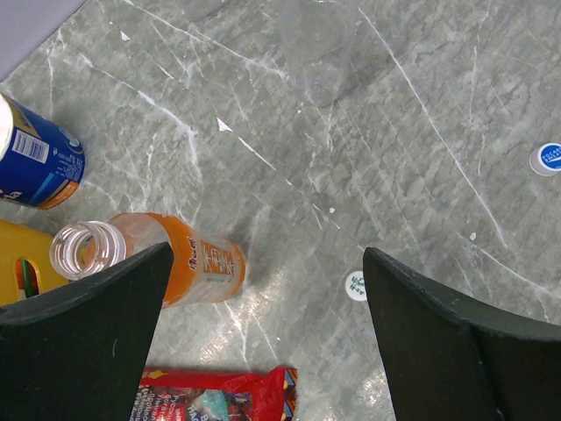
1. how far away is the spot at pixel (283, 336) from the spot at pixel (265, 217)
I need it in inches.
5 inches
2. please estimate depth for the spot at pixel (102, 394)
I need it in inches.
4 inches
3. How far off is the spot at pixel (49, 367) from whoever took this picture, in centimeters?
7 centimeters
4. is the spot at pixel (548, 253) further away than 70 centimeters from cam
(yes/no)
no
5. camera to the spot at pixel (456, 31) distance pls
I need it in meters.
0.39 meters
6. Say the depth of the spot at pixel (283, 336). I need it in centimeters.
35 centimeters
